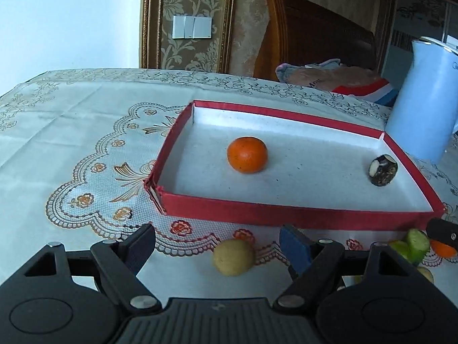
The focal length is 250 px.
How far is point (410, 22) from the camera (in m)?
2.276
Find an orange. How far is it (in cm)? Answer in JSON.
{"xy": [247, 152], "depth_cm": 25.8}
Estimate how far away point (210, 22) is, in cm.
89.9
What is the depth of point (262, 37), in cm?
118.2
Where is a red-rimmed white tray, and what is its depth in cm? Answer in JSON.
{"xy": [314, 182], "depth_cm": 27.6}
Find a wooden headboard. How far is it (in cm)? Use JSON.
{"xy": [303, 33], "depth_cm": 120.6}
